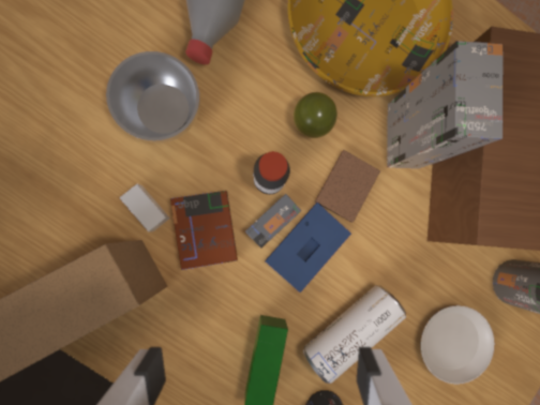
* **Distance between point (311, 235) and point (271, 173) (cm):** 12.1
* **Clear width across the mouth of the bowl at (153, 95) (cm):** 10.0
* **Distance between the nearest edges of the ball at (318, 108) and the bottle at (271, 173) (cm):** 4.8
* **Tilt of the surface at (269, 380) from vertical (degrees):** 90
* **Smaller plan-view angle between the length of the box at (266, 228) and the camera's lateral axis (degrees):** 43
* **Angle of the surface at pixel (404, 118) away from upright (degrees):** 0
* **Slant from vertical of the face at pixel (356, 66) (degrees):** 90
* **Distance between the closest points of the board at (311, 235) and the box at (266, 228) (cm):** 0.9
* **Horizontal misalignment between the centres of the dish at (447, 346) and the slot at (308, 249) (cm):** 24.4
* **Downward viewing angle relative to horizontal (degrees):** 85
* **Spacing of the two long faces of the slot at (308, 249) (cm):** 1.7
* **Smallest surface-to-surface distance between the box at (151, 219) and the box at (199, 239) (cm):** 0.8
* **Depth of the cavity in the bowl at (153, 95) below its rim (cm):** 3.9
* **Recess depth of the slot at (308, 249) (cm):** 1.0
